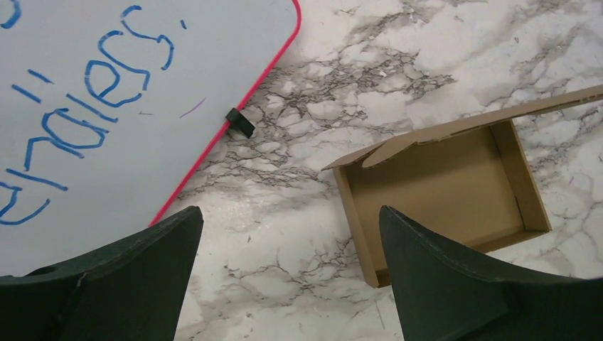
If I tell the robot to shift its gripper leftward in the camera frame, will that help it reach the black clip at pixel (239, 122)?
Yes
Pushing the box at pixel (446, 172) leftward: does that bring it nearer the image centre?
Yes
